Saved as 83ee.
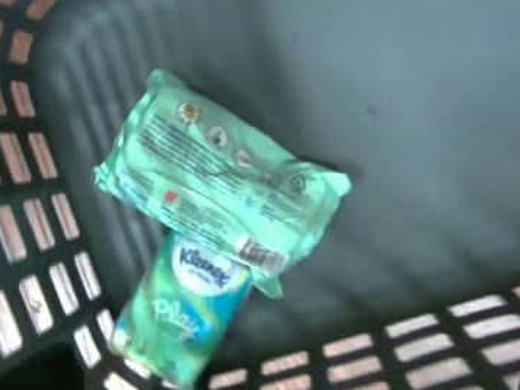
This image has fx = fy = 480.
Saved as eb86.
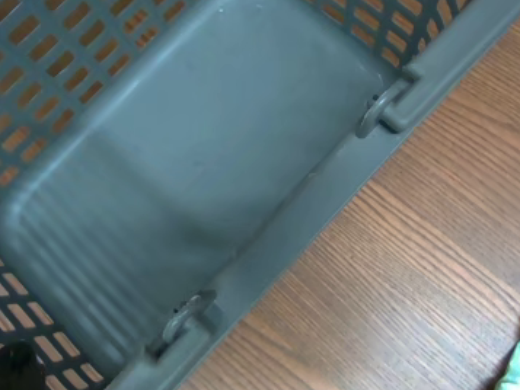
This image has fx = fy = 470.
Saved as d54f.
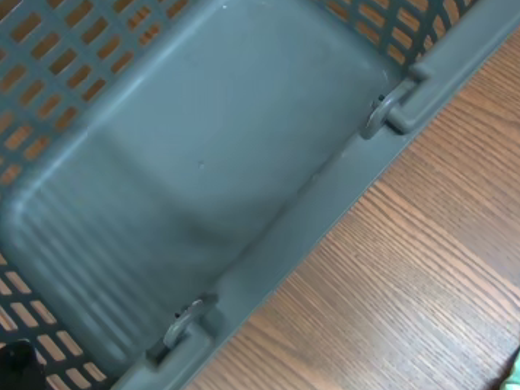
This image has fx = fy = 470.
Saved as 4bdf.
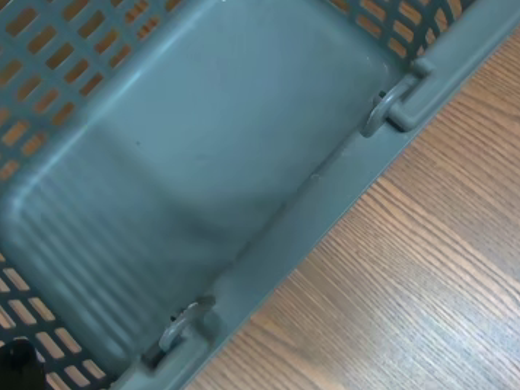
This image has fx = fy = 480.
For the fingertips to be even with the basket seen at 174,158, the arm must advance 33.9cm.
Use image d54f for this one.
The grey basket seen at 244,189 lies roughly 33.4cm from the fingertips.
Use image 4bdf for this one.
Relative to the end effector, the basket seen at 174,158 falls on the left.
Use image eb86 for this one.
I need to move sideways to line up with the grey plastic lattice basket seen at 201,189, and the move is 6.8cm to the left.
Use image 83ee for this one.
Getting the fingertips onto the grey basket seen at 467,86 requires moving 10.9cm to the right, 1.3cm up and 20.2cm forward.
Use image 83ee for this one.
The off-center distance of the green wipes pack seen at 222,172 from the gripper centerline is 3.0cm to the left.
